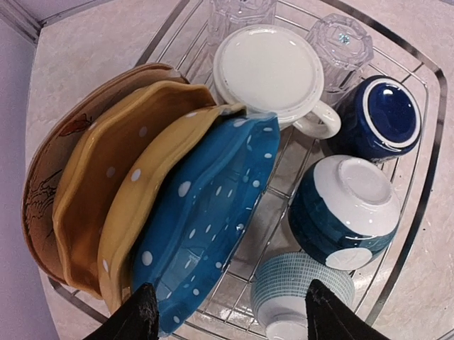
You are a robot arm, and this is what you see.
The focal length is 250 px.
Q: lateral offset of the navy mug at (379, 112) from the end effector's fingertips.
[1] left 14 centimetres
[2] right 14 centimetres
Answer: 2
How far should the hand move laterally to line up with the bowl at (344, 212)?
[1] right 9 centimetres
[2] left 9 centimetres
Answer: 1
Tell me the gap between the fingertips and the rack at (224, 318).
[1] 45 centimetres
[2] 86 centimetres
[3] 24 centimetres
Answer: 3
If I'm the end effector, what's the offset to the blue plate at (207, 185) from my fingertips?
[1] left 1 centimetre, up 3 centimetres and forward 3 centimetres
[2] left 1 centimetre, down 3 centimetres and forward 3 centimetres
Answer: 1
remaining fingertip advance to the navy mug at (379, 112)?
[1] 9 centimetres
[2] 6 centimetres
[3] 14 centimetres
Answer: 3
End effector frame, image vertical: up or down toward the navy mug at (379, 112)?
[1] down
[2] up
Answer: 2
How far does the hand have to reach forward to get level with the bowl at (344, 212)?
[1] 17 centimetres
[2] 8 centimetres
[3] 12 centimetres
[4] 25 centimetres
Answer: 2
